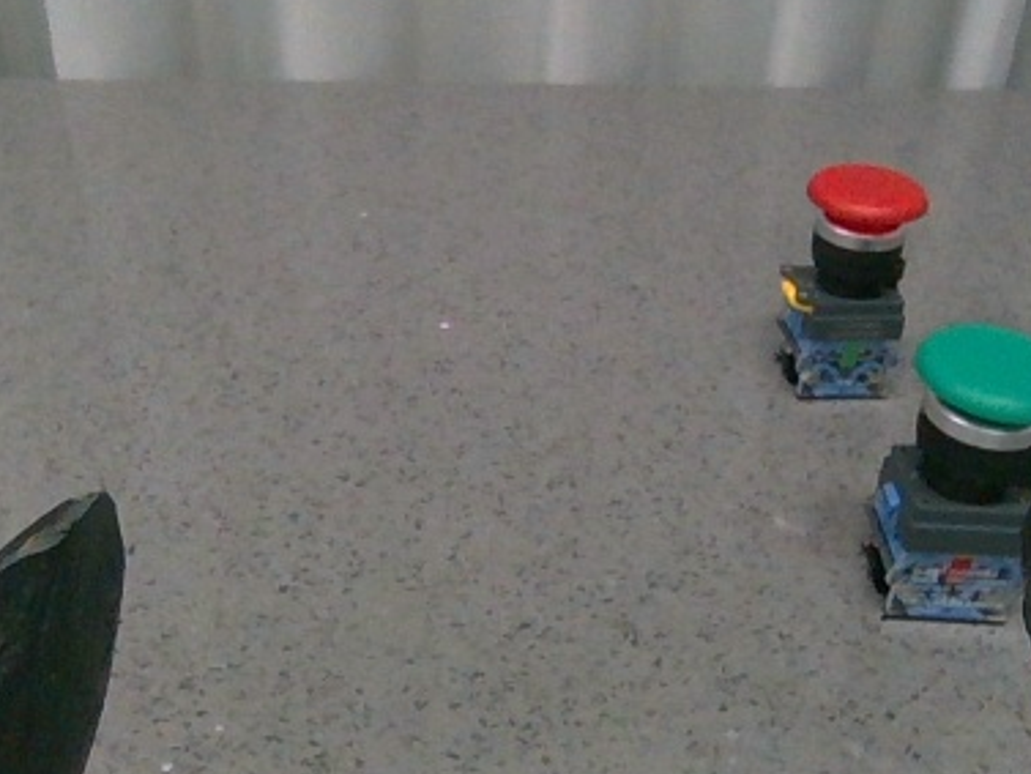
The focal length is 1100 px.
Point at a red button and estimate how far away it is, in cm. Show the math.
Pixel: (865, 198)
Opposite edges: (810, 199), (925, 199)
Size in the image = 925 - 810 = 115 px
Real size ≈ 3.6 cm
Depth = focal length × real size / size in the image = 1100 × 3.6 / 115 = 34.4 cm
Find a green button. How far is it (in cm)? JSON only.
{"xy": [996, 376], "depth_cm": 26.8}
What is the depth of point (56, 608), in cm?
8.4
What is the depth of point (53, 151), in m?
0.585
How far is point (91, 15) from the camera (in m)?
0.665
